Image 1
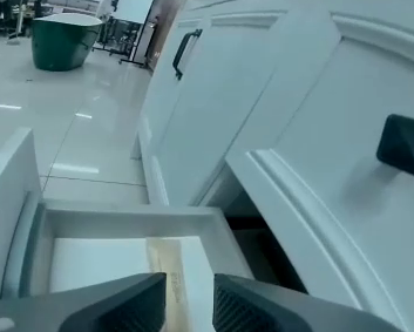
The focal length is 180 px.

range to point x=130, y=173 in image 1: 708 mm
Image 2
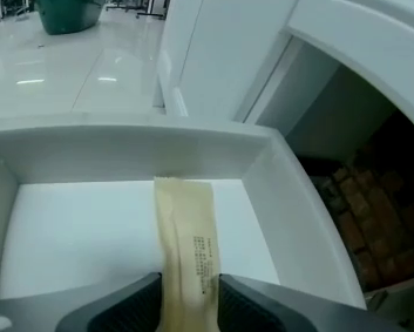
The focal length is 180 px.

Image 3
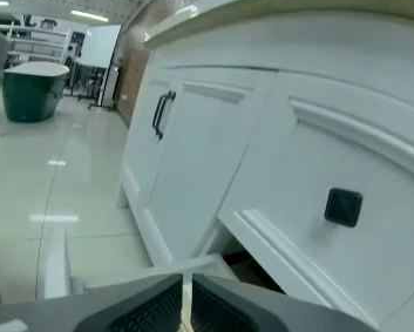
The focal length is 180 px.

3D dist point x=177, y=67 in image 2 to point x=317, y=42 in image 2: 347 mm
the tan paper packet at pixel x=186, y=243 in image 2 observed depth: 115 mm
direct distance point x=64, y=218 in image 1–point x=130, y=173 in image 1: 588 mm
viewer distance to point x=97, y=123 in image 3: 1938 mm
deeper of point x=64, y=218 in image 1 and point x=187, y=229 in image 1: point x=187, y=229 in image 1
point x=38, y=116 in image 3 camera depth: 1313 mm
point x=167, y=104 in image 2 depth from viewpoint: 438 mm
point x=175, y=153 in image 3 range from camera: 395 mm
